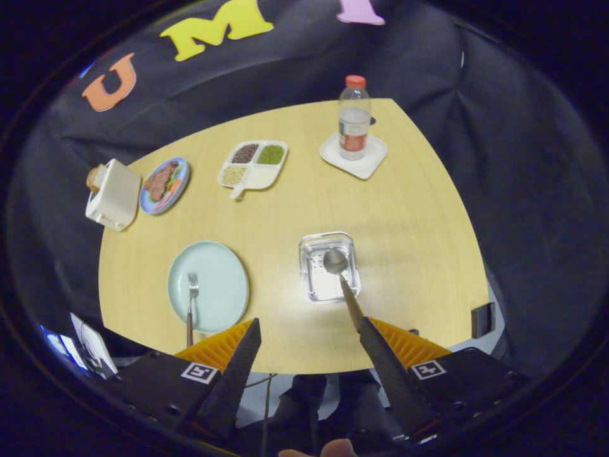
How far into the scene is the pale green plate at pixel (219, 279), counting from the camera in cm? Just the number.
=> 36.8
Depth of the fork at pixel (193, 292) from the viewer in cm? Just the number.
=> 36.5
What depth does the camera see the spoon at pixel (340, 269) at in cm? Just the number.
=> 31.4
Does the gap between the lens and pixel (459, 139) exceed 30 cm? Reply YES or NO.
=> YES
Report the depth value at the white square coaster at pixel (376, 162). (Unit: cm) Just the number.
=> 41.3
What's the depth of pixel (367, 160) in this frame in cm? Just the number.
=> 42.2
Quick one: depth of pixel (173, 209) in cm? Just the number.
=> 47.4
